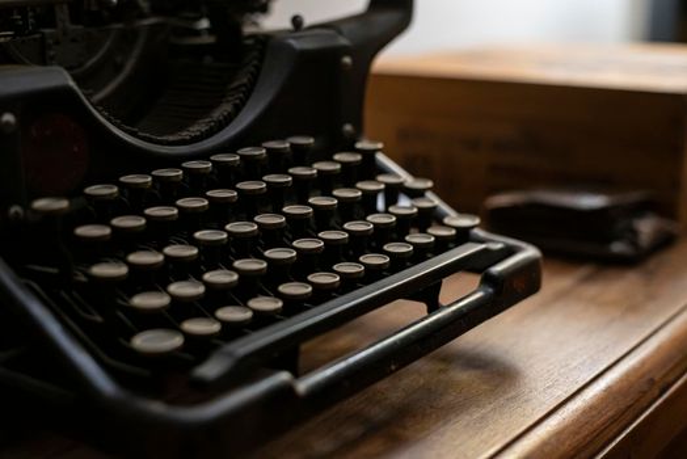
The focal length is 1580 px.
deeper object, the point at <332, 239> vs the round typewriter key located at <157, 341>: The point at <332, 239>.
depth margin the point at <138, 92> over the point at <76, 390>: 6.4 inches.
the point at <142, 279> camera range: 20.3 inches.
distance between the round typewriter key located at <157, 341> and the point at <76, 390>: 1.1 inches.
